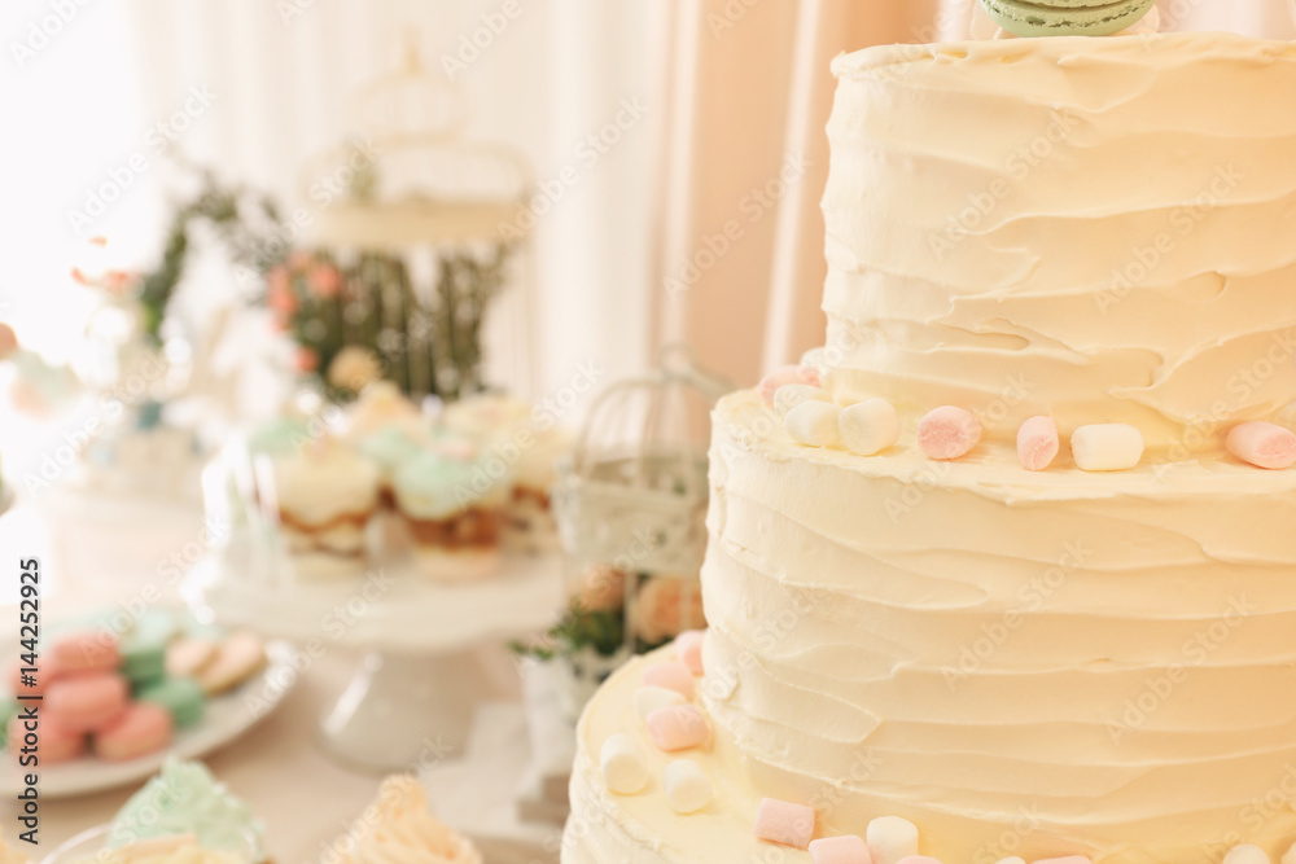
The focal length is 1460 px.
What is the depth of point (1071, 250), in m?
0.616
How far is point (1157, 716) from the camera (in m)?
0.609
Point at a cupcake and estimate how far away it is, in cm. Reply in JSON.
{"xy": [524, 460], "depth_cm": 106.3}
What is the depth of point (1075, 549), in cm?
60.5
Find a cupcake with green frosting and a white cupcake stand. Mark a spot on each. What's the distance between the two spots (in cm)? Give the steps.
Cupcake with green frosting: at (452, 505), depth ≈ 102.7 cm
White cupcake stand: at (393, 640), depth ≈ 97.1 cm
Offset in the image plane ≈ 9.3 cm
Depth offset = 102.7 − 97.1 = 5.6 cm
Straight-line distance = √(offset in the image plane² + depth offset²) = √(9.3² + 5.6²) = 10.9 cm
